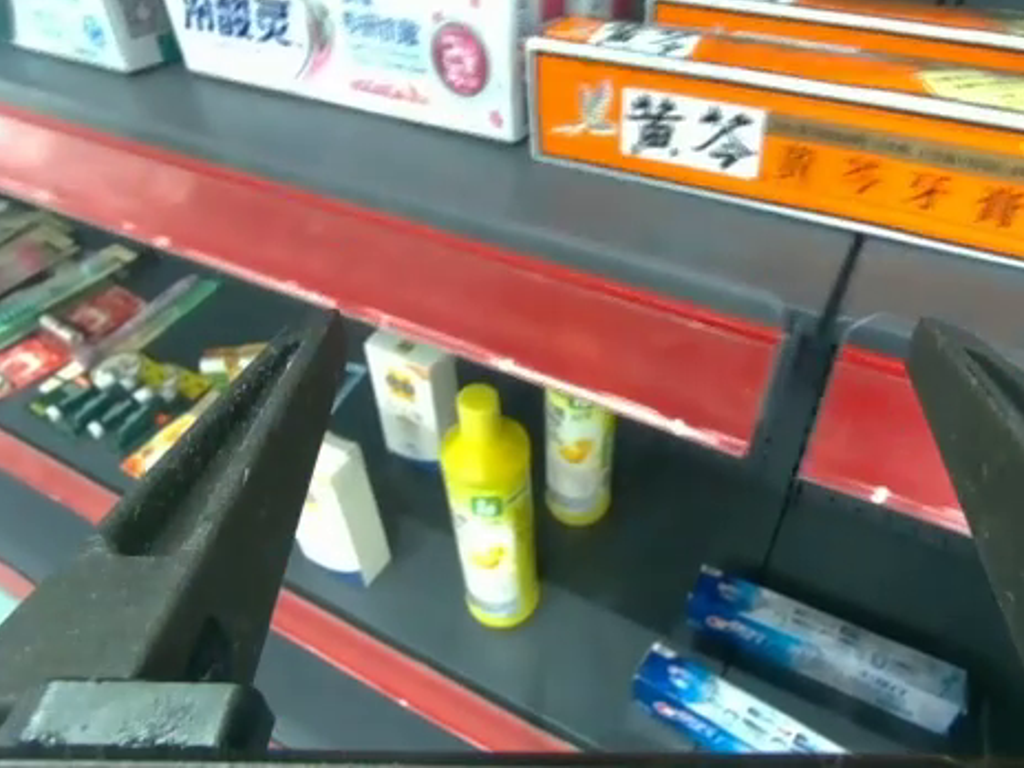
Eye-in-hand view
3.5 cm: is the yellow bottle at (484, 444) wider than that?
Yes.

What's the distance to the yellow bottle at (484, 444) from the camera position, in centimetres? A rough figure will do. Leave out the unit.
46

